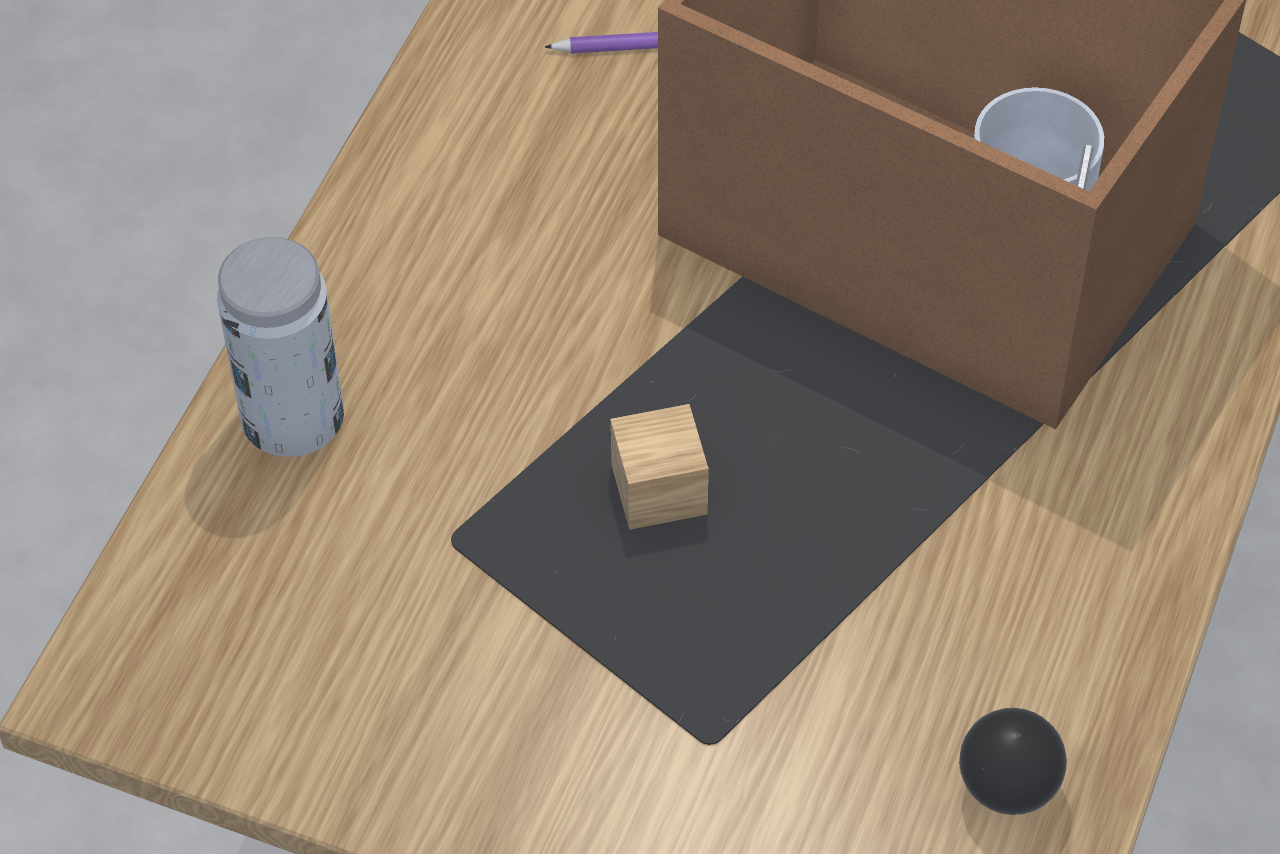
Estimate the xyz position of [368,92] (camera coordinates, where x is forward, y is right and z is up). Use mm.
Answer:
(3040, -275, 339)

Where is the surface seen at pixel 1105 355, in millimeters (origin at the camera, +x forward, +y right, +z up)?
(1949, 303, 46)

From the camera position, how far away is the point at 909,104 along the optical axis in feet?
6.801

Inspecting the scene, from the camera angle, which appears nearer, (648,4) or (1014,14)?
(1014,14)

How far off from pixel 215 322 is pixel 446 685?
44.38 inches

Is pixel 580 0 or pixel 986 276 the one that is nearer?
pixel 986 276

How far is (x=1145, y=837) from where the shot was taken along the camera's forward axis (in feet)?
8.353

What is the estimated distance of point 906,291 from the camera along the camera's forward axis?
189.9 centimetres

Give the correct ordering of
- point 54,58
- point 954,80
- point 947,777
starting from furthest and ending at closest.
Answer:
point 54,58 > point 954,80 > point 947,777

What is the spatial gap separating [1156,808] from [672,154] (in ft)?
2.975

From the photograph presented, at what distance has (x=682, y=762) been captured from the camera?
178.0 cm

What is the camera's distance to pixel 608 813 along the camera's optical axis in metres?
1.761

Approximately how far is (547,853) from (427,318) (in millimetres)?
402

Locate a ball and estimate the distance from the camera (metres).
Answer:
(1013,761), 1.713 metres

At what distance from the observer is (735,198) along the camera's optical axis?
193.0 centimetres

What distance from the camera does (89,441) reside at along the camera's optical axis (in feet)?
9.156

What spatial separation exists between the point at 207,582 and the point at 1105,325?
0.588 m

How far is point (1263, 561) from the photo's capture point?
2706 millimetres
